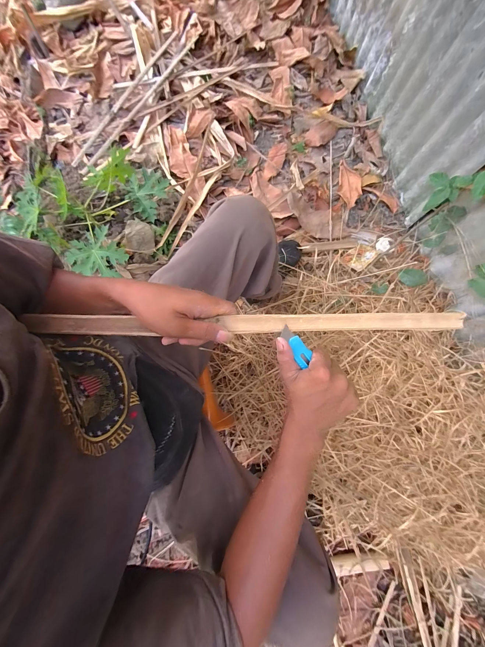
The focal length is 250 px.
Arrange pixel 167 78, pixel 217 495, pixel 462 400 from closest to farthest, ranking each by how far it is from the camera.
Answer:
pixel 217 495
pixel 462 400
pixel 167 78

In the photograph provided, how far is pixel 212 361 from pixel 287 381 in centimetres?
46.4

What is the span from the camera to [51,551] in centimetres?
20.1

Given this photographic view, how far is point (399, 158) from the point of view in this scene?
864 mm

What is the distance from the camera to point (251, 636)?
10.42 inches

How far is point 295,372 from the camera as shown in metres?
0.32

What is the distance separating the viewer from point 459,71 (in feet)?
2.10

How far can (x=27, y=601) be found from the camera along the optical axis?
0.570 feet

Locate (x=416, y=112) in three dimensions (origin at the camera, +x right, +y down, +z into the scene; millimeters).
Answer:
(537, -651, 785)

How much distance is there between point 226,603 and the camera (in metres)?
0.27

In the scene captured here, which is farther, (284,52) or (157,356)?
(284,52)

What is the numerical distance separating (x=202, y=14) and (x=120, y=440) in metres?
1.67

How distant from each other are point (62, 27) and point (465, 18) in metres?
1.41

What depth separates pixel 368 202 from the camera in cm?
88.9

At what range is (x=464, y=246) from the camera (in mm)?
696

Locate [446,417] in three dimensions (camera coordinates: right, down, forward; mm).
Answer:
(447, 206, 557)

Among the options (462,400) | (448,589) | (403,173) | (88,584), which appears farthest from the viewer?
(403,173)

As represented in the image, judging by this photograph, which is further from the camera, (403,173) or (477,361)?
(403,173)

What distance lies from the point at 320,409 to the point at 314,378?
0.04m

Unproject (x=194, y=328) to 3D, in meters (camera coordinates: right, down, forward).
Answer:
(-0.054, 0.006, 0.284)

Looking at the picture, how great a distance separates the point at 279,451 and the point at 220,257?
28.7 centimetres

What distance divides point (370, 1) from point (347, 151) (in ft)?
1.75
